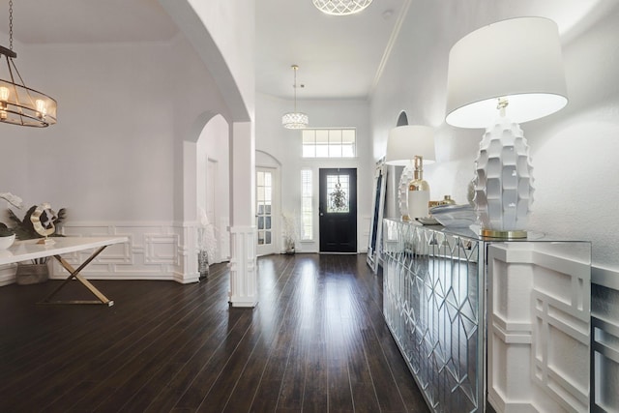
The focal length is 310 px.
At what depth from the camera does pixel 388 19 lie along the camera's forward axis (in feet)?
13.6

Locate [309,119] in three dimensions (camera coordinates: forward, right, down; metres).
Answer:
(7.46, -0.01, -2.12)

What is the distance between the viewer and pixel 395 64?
179 inches

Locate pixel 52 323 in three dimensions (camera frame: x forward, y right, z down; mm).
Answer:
(3021, -2539, 1157)

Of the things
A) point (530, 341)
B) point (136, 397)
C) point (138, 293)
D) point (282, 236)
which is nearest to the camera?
point (530, 341)

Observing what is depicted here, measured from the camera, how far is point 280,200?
24.3ft

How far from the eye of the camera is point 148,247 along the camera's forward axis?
479cm

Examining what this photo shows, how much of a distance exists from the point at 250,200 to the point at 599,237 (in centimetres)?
307

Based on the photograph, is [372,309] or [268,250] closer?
[372,309]

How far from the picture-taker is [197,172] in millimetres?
5125

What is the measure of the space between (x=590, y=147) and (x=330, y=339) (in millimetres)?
2168

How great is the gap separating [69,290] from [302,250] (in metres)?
4.49

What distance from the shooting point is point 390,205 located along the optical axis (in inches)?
199

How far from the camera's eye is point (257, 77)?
6.13 metres

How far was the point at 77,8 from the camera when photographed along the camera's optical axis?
3.87 meters

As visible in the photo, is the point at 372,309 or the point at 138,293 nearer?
the point at 372,309

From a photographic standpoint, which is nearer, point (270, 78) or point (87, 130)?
point (87, 130)

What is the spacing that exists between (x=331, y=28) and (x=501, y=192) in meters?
4.12

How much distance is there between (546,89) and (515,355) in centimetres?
90

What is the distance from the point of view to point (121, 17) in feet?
13.3

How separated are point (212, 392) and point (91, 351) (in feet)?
4.12

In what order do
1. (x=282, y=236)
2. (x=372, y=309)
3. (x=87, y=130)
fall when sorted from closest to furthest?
(x=372, y=309)
(x=87, y=130)
(x=282, y=236)

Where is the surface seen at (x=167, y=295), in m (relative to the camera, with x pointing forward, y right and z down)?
(3.95, -1.83, 1.15)
